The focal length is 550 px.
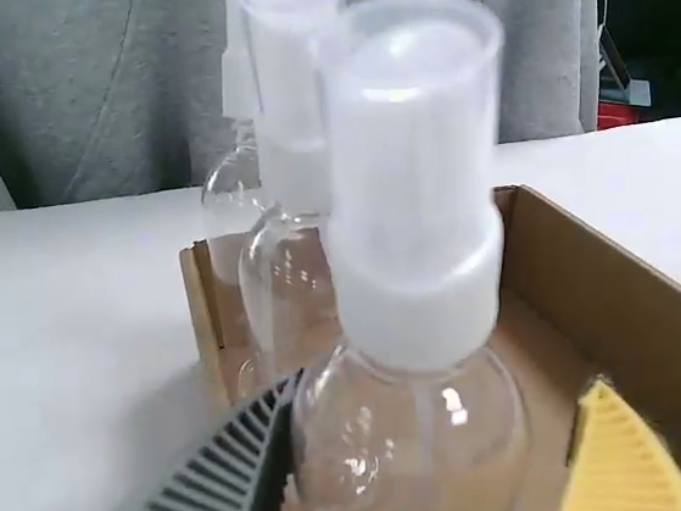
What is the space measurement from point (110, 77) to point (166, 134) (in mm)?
52

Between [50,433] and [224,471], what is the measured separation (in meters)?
0.163

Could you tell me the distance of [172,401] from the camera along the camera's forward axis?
231mm

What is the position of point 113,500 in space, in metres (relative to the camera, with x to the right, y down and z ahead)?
(-0.079, 0.085, 0.191)

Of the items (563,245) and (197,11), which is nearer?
(563,245)

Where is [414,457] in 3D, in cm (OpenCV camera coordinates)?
(1.3, 3.5, 9.3)

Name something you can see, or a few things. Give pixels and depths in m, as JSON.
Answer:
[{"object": "capped bottle", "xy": [412, 454], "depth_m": 0.093}]

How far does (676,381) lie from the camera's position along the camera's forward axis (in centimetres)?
19.1

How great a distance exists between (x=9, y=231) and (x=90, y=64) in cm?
12.2

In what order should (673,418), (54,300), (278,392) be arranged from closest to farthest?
(278,392) → (673,418) → (54,300)

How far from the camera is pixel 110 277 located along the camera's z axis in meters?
0.313

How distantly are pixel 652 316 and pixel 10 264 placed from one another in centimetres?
33.5

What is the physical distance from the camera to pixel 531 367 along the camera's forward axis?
235 mm

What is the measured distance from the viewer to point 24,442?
21.5 centimetres

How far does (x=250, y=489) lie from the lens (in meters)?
0.087

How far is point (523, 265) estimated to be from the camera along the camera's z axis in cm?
26.8

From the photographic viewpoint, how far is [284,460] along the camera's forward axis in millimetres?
101

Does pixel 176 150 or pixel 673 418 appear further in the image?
pixel 176 150
